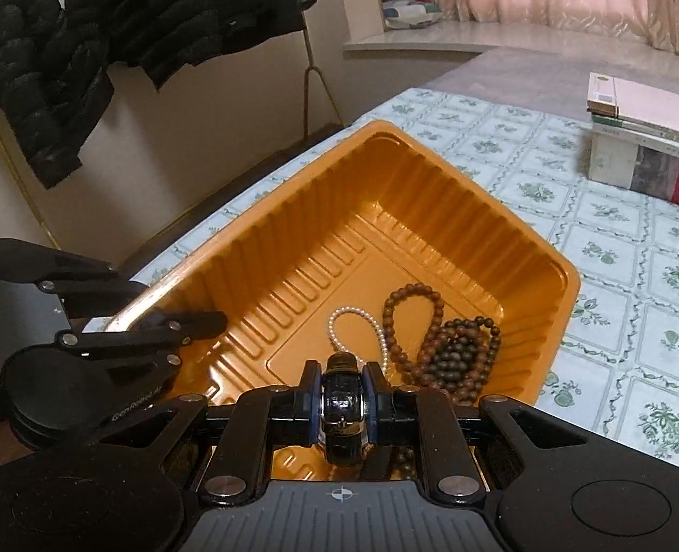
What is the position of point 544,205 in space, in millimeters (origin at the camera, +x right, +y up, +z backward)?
(232, 79, -403)

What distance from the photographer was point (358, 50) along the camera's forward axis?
4.851 ft

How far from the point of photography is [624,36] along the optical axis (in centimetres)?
124.1

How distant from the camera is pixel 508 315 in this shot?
30.0cm

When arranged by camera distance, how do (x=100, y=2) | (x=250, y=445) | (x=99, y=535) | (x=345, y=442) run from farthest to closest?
(x=100, y=2)
(x=345, y=442)
(x=250, y=445)
(x=99, y=535)

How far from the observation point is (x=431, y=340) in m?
0.272

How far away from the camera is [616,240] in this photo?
339 mm

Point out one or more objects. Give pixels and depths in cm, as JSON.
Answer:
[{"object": "tray", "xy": [545, 280], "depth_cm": 27.7}]

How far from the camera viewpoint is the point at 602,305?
11.28 inches

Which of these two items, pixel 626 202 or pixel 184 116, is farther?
pixel 184 116

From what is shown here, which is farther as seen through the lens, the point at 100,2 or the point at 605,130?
the point at 100,2

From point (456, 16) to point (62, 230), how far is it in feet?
6.630

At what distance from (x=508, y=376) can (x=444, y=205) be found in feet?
0.460

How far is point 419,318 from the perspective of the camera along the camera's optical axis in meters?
0.287

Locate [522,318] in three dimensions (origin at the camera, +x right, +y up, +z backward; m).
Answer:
(0.139, -0.032, -0.278)

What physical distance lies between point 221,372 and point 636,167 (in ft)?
1.663

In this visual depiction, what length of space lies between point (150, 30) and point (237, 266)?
0.846 metres

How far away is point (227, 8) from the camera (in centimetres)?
70.1
